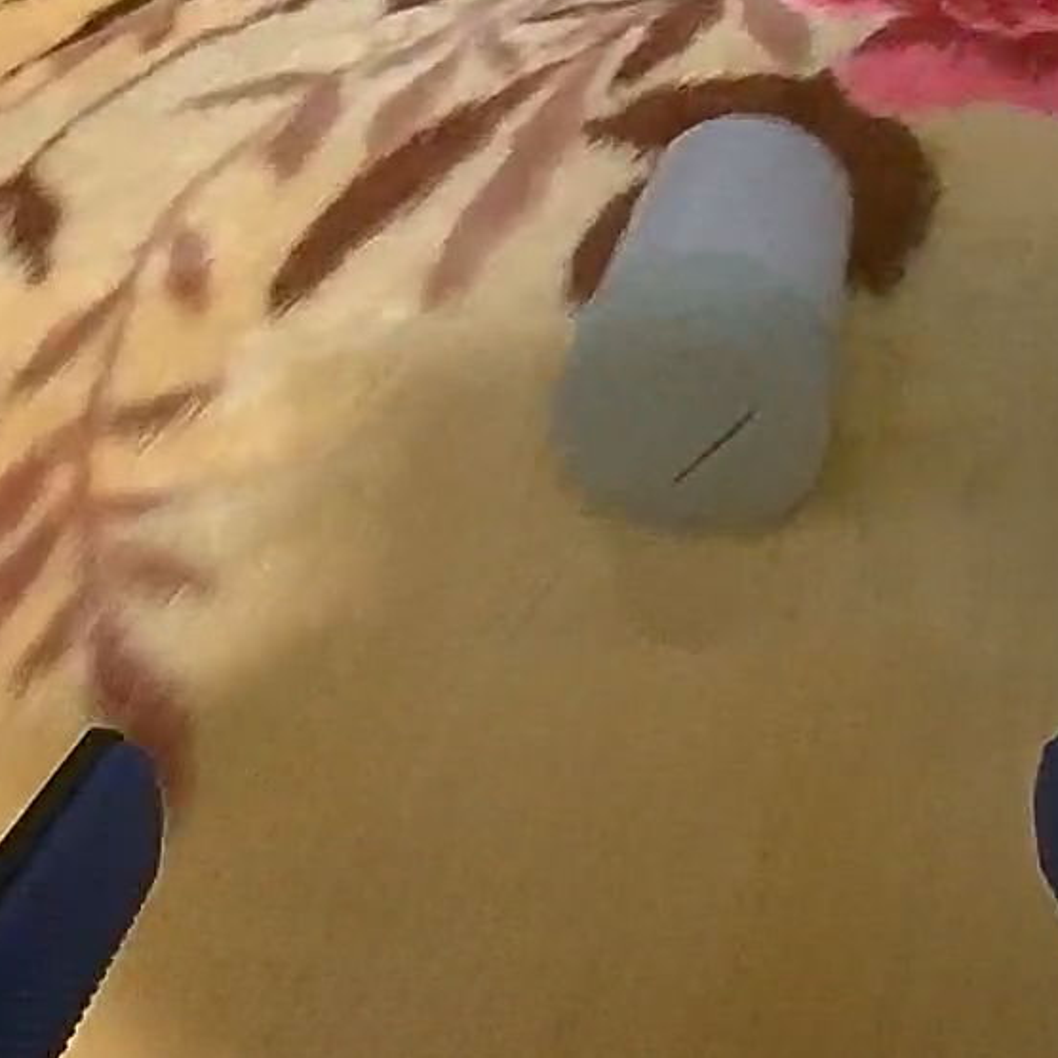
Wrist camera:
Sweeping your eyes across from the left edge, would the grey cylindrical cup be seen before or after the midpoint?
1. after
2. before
1
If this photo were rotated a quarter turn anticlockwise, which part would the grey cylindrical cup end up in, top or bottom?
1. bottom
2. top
2
